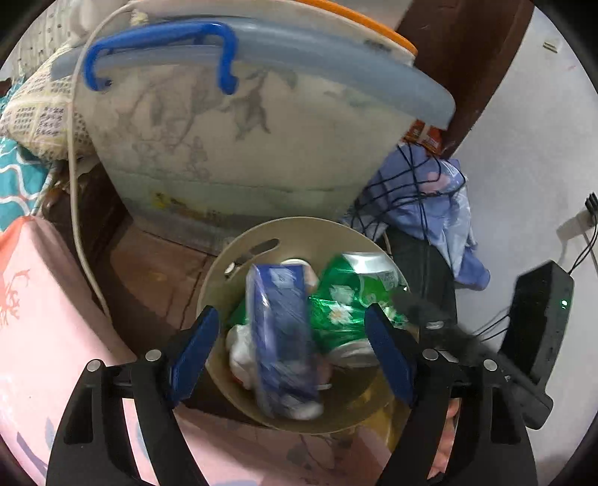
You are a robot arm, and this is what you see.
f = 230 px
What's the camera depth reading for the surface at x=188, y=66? 0.123 meters.
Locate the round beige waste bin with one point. x=224, y=283
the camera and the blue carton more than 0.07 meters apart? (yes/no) Yes.
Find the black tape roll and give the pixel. Not in this picture.
